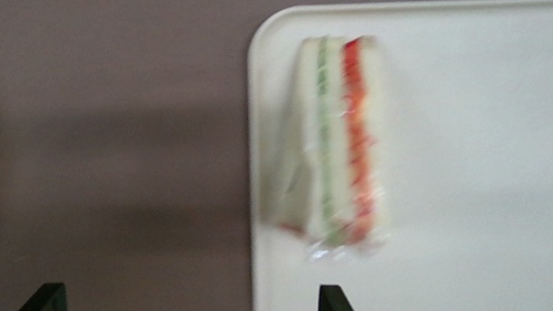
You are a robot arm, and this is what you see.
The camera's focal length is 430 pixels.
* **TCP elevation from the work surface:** 16.7 centimeters
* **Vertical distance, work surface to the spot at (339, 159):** 6.8 centimeters
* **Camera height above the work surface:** 31.4 centimeters
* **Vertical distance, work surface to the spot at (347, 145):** 6.2 centimeters
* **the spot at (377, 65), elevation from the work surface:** 0.0 centimeters
